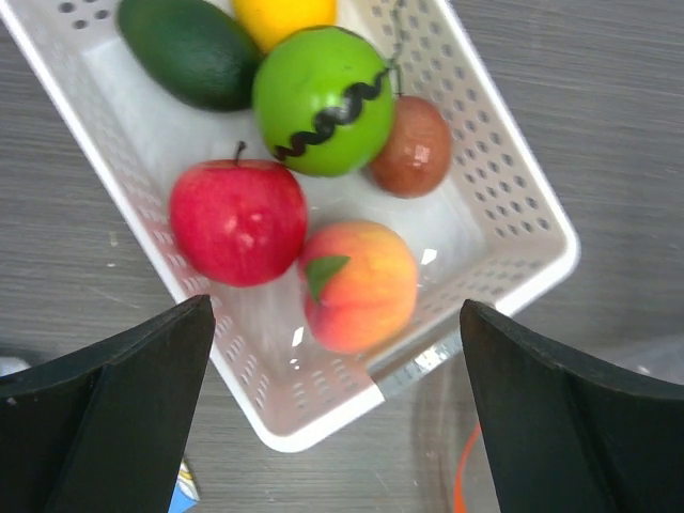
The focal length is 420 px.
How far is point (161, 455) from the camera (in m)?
0.106
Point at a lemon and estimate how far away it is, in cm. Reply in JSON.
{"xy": [269, 20], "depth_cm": 24.9}
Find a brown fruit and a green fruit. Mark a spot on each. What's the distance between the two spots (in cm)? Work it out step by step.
Brown fruit: at (409, 168), depth ≈ 26.3 cm
Green fruit: at (324, 98), depth ≈ 21.6 cm
Difference across the image ≈ 5.8 cm
Depth difference = 26.3 - 21.6 = 4.7 cm
Distance = √(difference across the image² + depth difference²) = √(5.8² + 4.7²) = 7.5 cm
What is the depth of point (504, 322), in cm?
11.8
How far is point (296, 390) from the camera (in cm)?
26.6
